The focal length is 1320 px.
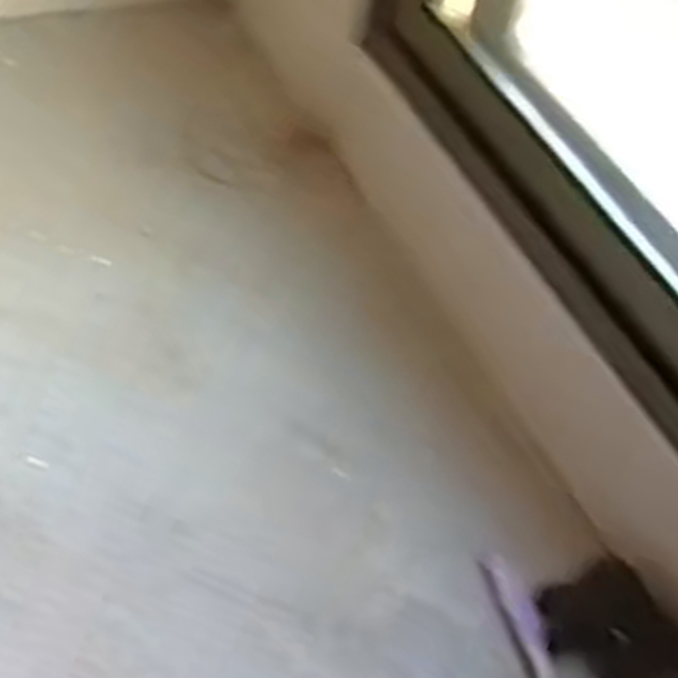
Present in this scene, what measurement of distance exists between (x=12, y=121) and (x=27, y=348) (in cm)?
29.2

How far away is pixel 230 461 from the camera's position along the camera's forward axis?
3.095ft

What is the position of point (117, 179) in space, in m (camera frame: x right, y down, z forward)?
(-0.195, -0.140, 1.146)

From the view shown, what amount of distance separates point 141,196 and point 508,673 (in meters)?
0.531

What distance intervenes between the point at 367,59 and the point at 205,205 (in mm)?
186

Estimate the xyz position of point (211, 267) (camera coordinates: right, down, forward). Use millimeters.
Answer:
(-106, -59, 1083)

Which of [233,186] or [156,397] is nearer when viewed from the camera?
[156,397]

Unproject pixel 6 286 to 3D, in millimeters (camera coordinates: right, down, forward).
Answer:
(-261, -41, 1015)

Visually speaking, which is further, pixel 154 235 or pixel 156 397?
pixel 154 235

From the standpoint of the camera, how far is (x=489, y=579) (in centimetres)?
87.9

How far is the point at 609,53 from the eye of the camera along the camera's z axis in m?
1.170

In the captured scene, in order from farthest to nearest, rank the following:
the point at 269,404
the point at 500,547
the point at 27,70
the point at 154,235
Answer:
1. the point at 27,70
2. the point at 154,235
3. the point at 269,404
4. the point at 500,547

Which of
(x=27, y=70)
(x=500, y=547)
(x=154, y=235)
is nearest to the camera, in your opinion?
(x=500, y=547)

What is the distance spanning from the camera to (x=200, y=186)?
116.7cm

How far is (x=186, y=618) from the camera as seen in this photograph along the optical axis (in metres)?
0.844

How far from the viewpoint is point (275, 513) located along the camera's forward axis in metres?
0.917

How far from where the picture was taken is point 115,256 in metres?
1.061

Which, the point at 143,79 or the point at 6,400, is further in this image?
the point at 143,79

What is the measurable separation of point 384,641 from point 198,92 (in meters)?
0.651

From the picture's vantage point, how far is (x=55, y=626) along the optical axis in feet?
2.682

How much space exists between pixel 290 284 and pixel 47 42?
404mm

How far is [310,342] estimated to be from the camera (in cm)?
104.3

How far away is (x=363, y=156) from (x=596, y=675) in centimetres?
49.7
